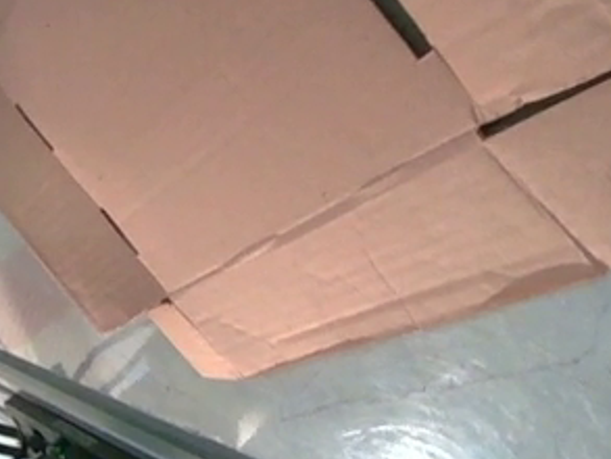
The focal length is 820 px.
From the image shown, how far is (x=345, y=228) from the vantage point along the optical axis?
214mm

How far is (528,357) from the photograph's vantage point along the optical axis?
196mm

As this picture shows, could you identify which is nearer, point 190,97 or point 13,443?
point 190,97

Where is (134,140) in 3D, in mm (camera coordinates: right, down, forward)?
(-55, -29, 260)

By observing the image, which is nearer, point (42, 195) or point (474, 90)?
point (474, 90)

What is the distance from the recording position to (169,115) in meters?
0.24

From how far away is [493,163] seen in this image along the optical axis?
0.566 ft

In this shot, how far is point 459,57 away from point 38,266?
27.2 cm

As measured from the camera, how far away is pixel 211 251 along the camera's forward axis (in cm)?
26.3

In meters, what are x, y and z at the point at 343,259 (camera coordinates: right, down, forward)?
(0.009, 0.008, 0.222)

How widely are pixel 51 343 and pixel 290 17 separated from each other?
0.969 feet

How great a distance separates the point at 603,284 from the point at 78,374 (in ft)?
1.03

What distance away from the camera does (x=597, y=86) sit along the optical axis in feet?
0.49

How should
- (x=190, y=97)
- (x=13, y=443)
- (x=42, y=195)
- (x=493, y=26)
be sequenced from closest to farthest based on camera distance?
1. (x=493, y=26)
2. (x=190, y=97)
3. (x=42, y=195)
4. (x=13, y=443)

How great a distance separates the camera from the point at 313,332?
0.25 metres

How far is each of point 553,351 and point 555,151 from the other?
5.1 cm

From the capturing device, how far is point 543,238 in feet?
0.57

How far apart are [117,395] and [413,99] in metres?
0.28

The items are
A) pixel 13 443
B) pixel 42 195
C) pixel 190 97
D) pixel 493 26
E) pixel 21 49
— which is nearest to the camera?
pixel 493 26

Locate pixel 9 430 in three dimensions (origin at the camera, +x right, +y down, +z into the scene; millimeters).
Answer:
(-209, 143, 563)

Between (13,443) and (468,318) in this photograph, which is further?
(13,443)

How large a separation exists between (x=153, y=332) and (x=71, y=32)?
13.2 centimetres

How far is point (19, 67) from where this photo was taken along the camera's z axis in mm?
286
